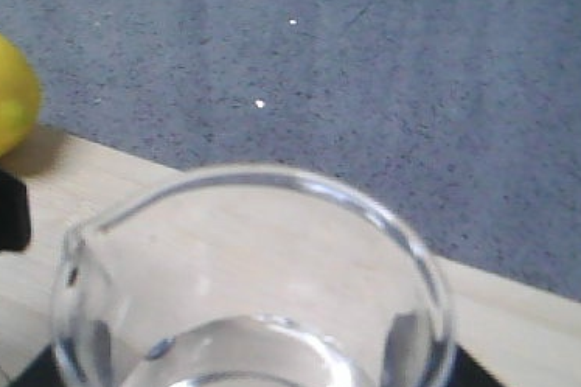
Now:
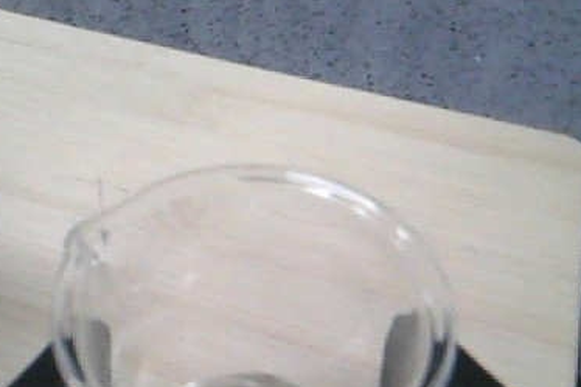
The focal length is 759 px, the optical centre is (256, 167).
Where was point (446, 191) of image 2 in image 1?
[570, 379]
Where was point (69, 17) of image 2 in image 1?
hidden
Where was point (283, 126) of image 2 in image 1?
hidden
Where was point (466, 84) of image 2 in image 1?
out of view
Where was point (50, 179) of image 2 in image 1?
hidden
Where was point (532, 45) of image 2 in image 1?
out of view
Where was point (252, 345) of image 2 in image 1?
out of view
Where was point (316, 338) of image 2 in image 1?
out of view
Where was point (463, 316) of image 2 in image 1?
out of view
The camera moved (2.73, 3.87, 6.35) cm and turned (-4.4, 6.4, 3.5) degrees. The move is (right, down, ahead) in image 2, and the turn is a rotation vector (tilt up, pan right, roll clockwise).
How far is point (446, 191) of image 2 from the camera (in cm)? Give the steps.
Match in image 1: (570, 379)
Lens distortion: small
With the camera's turn undone = (570, 379) rotated by (4.4, -6.4, -3.5) degrees = (480, 295)
Parallax in y = 295 − 191 = 104 px
Pixels from centre = 295 − 167 = 128 px
Depth = (focal length × move down − pixels from centre × move ahead) / parallax = (759 × 3.87 − 128 × 6.35) / 104 = (2937.33 − 812.8) / 104 = 2124.53 / 104 = 20.4 cm
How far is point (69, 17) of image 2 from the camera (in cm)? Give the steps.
Match in image 1: hidden, so can't triangulate
Depth by eye ≈ 30.9 cm
